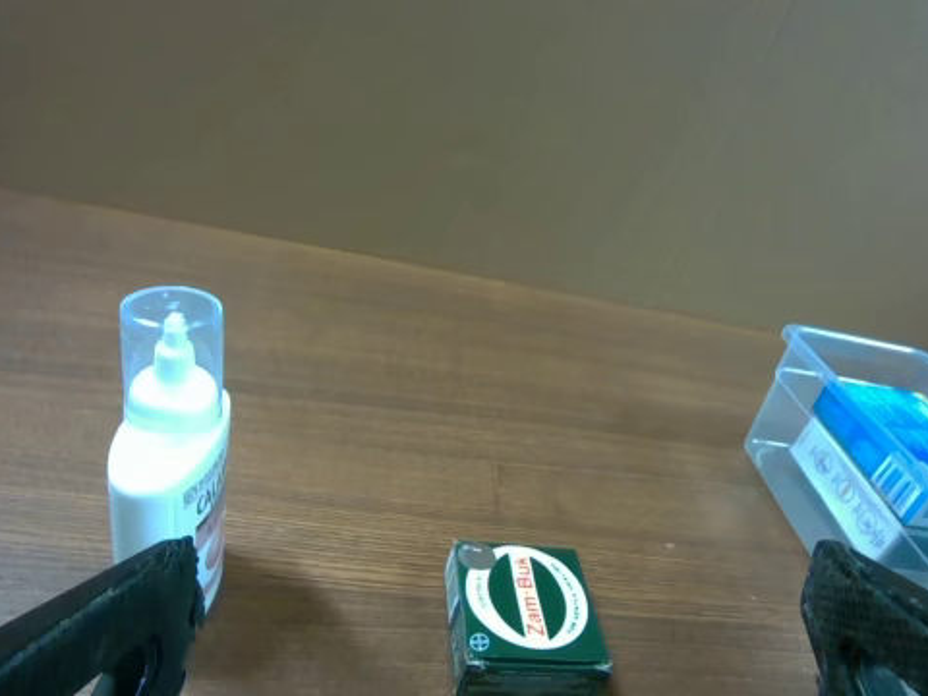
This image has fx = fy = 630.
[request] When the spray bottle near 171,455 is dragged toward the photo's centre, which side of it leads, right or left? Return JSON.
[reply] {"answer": "right"}
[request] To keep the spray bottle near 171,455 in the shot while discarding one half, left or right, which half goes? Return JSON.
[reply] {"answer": "right"}
